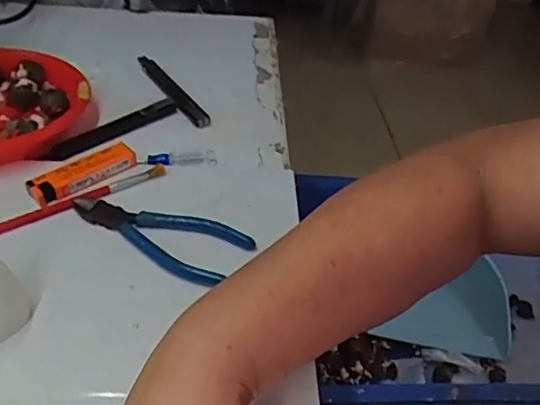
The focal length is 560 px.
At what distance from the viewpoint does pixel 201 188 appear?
42.4cm

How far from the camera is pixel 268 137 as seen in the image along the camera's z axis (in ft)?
1.587

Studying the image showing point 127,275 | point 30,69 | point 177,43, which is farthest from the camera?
point 177,43

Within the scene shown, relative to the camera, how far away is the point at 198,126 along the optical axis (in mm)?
490

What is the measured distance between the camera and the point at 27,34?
1.878 ft

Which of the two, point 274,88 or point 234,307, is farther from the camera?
point 274,88

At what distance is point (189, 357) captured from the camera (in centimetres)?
20.9

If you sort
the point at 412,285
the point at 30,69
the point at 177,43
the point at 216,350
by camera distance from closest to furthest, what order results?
the point at 216,350 → the point at 412,285 → the point at 30,69 → the point at 177,43

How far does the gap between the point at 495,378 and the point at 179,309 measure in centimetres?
58.0

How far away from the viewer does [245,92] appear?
20.92 inches

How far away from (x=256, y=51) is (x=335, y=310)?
0.394 metres

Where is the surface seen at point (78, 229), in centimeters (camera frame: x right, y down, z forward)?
(-12.9, 1.8, 37.8)

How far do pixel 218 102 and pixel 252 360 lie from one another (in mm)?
321

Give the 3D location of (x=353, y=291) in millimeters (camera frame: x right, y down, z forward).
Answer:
(39, 41, 260)

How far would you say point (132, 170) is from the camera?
0.425 meters

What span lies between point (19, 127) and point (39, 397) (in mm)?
220

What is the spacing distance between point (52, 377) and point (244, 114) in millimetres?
285

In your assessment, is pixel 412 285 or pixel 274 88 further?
pixel 274 88

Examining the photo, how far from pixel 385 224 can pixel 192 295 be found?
0.139m

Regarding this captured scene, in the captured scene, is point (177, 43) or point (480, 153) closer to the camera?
point (480, 153)

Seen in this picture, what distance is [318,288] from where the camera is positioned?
9.67 inches

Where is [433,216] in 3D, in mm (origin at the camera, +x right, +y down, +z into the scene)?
(81, 7, 277)

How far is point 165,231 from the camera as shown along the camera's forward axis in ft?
1.250
